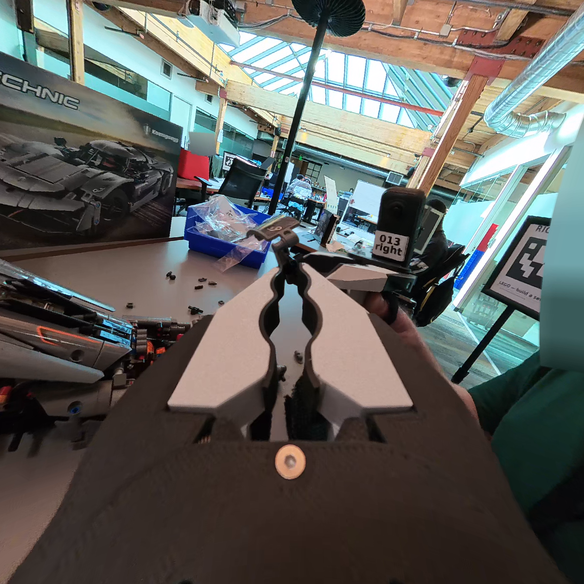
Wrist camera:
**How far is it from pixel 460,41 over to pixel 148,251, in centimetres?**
My estimate is 452.6 cm.

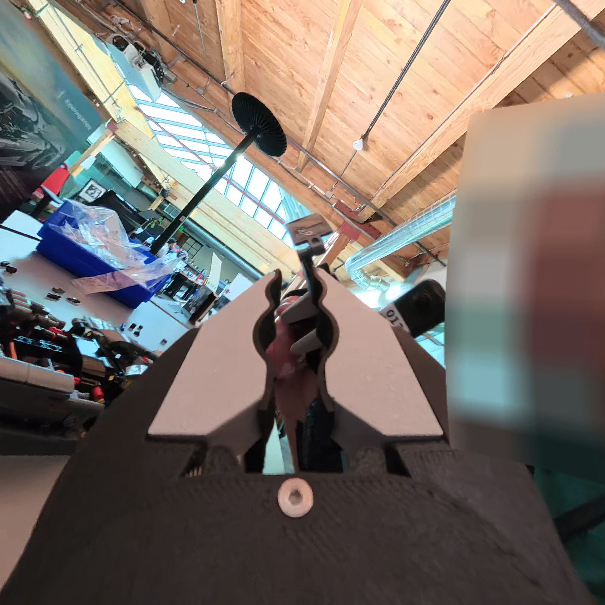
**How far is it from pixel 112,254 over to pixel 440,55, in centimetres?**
My estimate is 291.7 cm.

